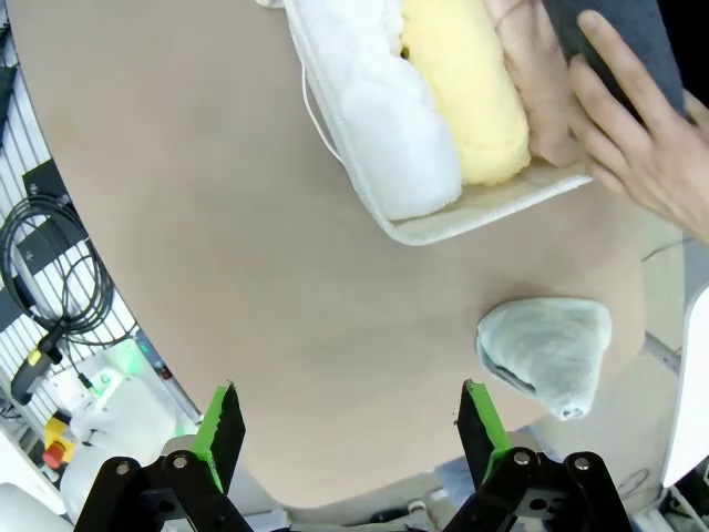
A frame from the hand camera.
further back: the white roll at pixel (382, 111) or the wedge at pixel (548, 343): the wedge
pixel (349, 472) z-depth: 20.0 inches
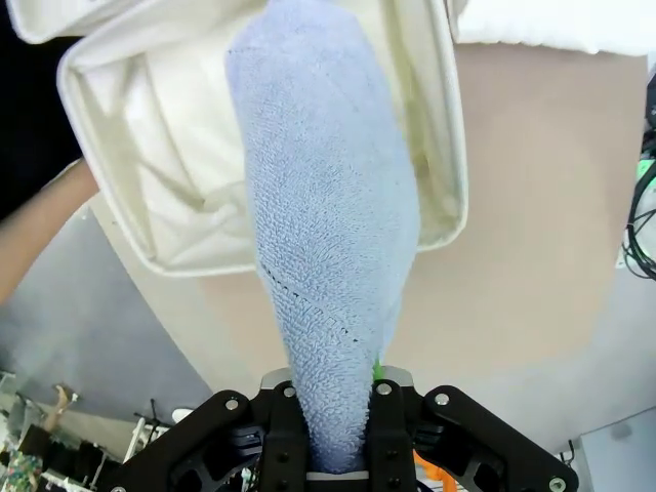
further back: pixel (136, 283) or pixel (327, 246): pixel (136, 283)
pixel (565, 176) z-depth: 14.0 inches
